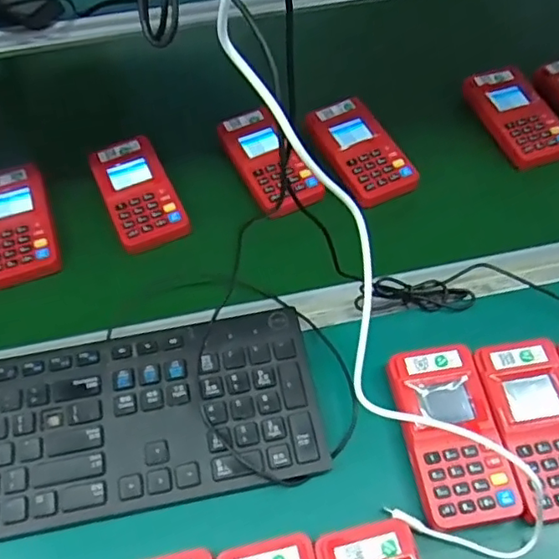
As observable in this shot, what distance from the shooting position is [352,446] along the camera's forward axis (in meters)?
0.409

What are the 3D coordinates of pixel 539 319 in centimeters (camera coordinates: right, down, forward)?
(20.6, 3.2, 46.5)

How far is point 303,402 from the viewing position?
41.6cm

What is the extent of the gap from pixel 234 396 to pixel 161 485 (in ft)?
0.252

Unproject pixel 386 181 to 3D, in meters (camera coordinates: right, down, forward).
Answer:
(0.098, -0.090, 0.538)

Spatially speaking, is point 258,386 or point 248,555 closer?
point 248,555

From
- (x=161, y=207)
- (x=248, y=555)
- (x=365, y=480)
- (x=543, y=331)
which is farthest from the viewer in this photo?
(x=161, y=207)

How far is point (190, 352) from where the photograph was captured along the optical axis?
17.12 inches

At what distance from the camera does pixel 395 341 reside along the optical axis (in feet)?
1.520

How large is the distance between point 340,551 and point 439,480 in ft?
0.263

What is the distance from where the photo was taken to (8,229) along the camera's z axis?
51.4 cm

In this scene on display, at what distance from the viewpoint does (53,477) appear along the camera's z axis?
39.2 cm

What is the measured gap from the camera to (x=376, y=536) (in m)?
0.362

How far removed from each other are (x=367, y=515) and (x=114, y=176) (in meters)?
0.366

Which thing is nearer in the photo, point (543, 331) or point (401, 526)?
point (401, 526)

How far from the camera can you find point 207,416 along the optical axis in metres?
0.412

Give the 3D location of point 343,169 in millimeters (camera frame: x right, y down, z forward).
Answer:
(60, -102, 546)

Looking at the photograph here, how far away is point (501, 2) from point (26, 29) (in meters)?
0.565

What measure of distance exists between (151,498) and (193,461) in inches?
1.40

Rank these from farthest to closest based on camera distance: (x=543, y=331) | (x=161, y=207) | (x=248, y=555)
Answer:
(x=161, y=207) > (x=543, y=331) > (x=248, y=555)

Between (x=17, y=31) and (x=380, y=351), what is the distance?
1.917ft

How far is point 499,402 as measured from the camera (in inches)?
15.99

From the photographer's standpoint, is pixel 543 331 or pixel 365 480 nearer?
pixel 365 480
